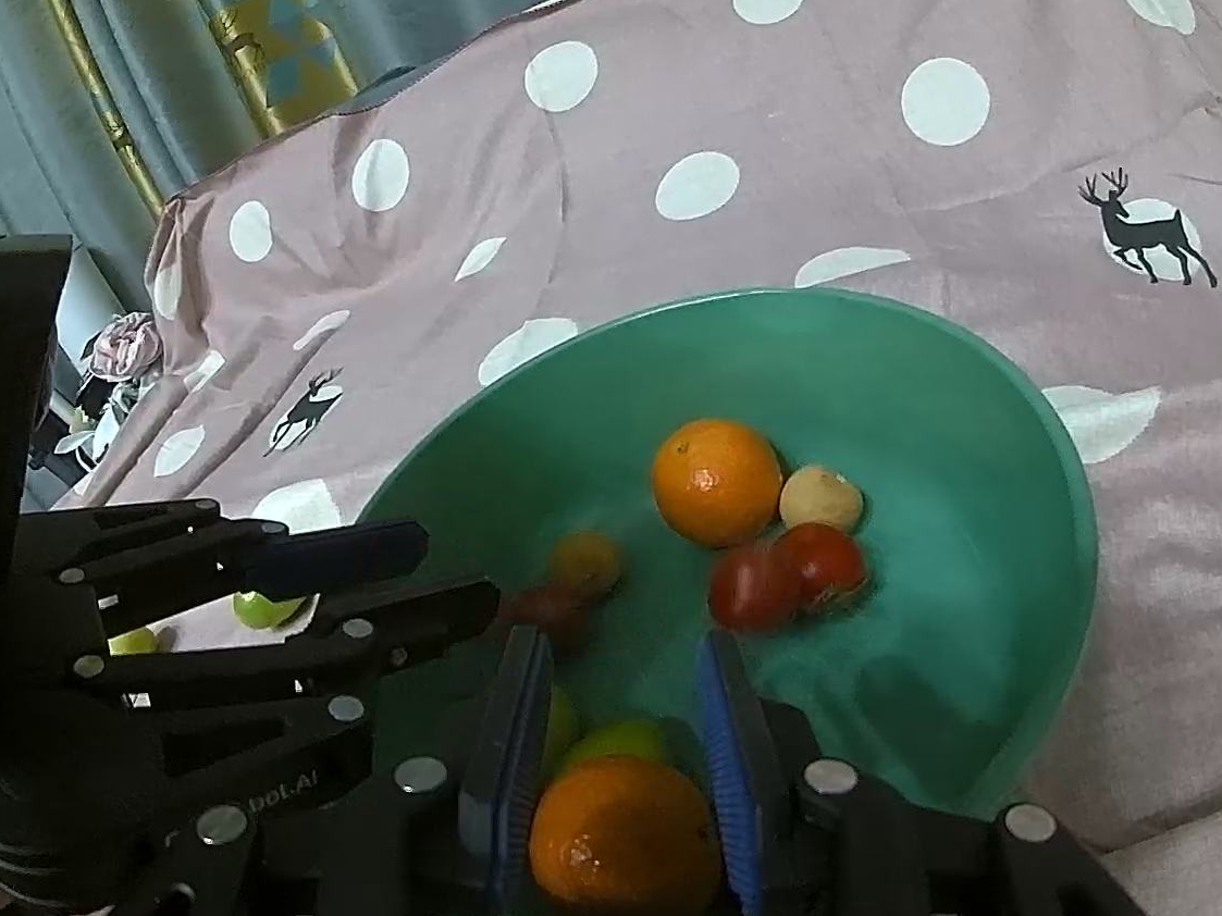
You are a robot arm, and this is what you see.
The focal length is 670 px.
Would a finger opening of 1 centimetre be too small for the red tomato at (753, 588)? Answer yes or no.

Yes

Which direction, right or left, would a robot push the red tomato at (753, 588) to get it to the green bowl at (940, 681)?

right

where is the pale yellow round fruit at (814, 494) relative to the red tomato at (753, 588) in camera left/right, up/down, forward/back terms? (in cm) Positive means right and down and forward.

[2.4, -2.8, 2.0]

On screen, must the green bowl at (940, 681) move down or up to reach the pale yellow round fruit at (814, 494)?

up

